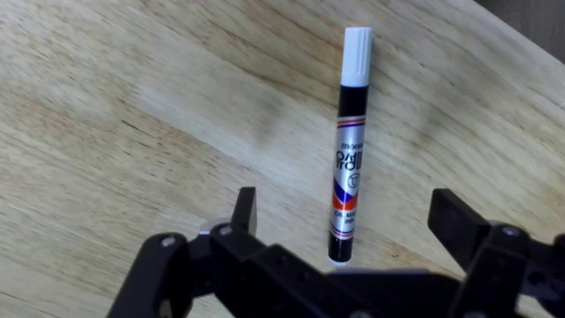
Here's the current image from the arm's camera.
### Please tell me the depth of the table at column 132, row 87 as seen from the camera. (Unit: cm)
18.7 centimetres

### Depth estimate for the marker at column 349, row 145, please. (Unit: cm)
17.9 centimetres

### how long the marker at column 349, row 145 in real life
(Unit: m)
0.143 metres

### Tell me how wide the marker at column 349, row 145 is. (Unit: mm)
15 millimetres

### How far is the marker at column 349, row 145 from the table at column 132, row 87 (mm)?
128 millimetres

